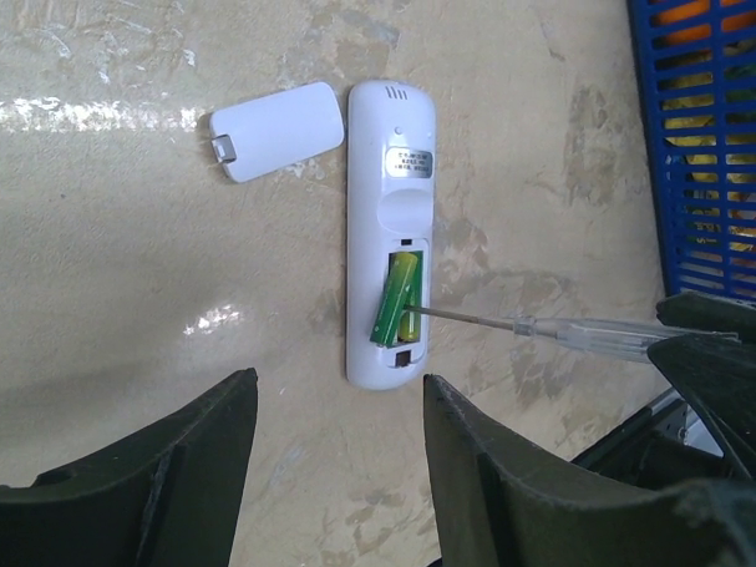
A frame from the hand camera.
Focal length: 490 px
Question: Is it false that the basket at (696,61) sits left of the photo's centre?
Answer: Yes.

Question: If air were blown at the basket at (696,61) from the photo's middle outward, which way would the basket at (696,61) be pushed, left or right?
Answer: Right.

